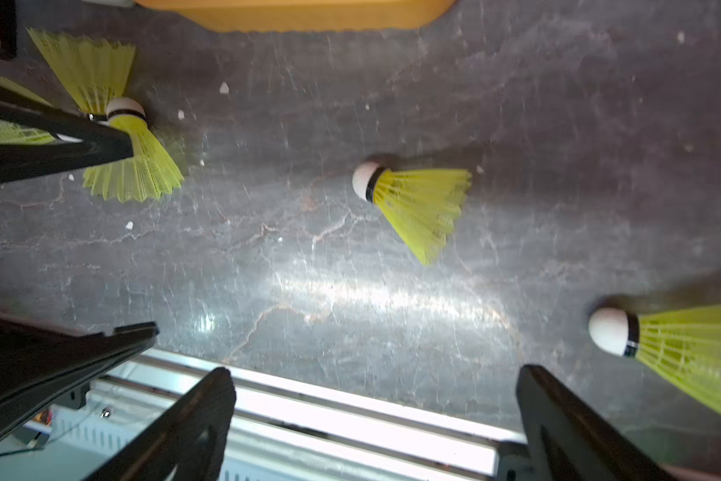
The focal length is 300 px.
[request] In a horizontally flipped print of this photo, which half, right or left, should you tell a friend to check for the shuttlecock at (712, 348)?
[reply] left
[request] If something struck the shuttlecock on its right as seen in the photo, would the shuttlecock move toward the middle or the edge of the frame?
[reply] the middle
